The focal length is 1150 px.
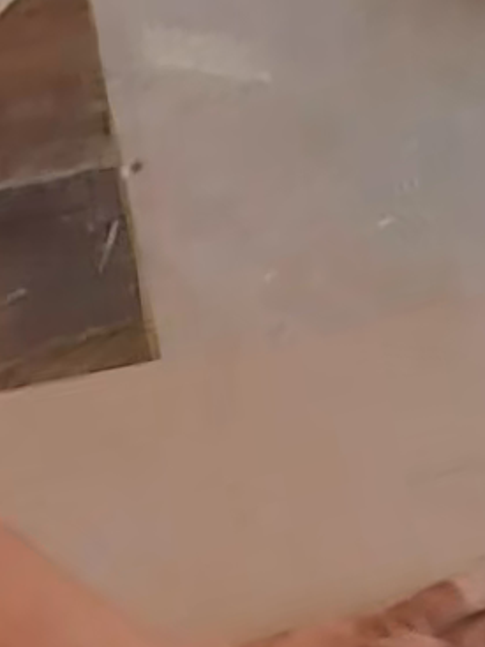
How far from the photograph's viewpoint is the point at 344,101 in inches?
23.79

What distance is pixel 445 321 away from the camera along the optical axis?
0.54 metres

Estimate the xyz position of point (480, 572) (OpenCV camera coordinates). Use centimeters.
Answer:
(9.8, 10.2, 46.5)

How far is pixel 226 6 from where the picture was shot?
2.056ft

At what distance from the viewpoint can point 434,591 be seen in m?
0.44

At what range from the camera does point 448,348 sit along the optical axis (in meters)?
0.53

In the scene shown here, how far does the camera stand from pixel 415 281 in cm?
55.4

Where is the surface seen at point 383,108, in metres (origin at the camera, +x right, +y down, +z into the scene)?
(0.073, -0.109, 0.603)

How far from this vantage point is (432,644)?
16.91 inches

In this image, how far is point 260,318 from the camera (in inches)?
21.30

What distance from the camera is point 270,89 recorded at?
0.60 meters

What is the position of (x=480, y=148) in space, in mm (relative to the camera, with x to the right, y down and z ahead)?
(120, -87, 588)
